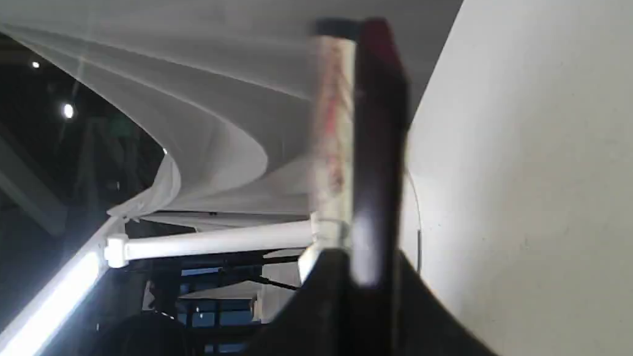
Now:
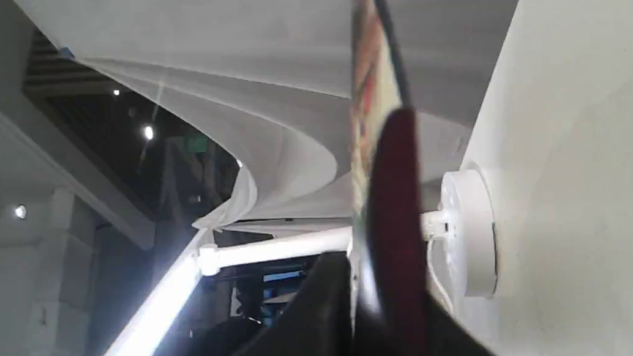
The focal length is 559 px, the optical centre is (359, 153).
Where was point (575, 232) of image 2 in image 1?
[502, 244]
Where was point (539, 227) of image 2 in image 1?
[466, 237]
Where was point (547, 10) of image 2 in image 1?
[491, 17]
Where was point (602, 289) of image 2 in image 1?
[524, 304]
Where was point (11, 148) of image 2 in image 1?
out of view
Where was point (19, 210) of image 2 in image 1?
out of view
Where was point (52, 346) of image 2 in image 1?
out of view
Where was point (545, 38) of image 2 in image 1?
[486, 46]
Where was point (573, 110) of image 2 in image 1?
[509, 120]
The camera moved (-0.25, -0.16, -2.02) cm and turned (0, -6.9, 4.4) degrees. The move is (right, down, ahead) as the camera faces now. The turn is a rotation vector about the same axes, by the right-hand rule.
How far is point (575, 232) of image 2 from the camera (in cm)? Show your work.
In image 1: (502, 244)
Lens distortion: small
With the camera's turn undone = (502, 244) rotated by (0, 6.9, -4.4) degrees = (583, 233)
Parallax in x = 583 - 575 = 8 px, too small to triangulate
Estimated depth ~ 35.7 cm
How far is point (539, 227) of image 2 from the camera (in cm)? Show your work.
In image 1: (466, 237)
Lens distortion: small
With the camera's turn undone = (466, 237) rotated by (0, 6.9, -4.4) degrees = (544, 228)
Parallax in x = 544 - 539 = 5 px, too small to triangulate
Estimated depth ~ 42.2 cm
